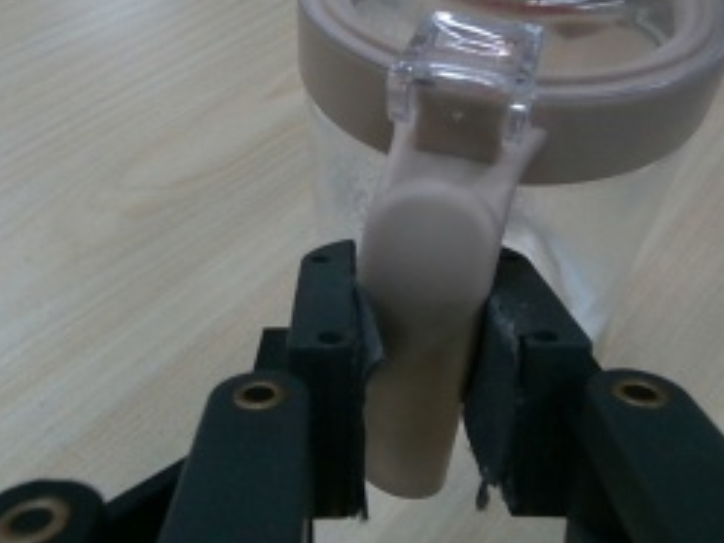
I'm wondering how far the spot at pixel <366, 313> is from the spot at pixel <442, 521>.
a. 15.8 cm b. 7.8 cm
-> b
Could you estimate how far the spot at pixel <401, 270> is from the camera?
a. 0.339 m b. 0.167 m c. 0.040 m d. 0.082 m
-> d
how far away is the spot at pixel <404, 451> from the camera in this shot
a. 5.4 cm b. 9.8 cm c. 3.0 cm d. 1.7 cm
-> b
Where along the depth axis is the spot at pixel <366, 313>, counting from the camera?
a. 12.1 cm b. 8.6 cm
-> b
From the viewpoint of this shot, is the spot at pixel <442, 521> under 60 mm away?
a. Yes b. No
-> b
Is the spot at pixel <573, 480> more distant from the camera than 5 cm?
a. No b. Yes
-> b
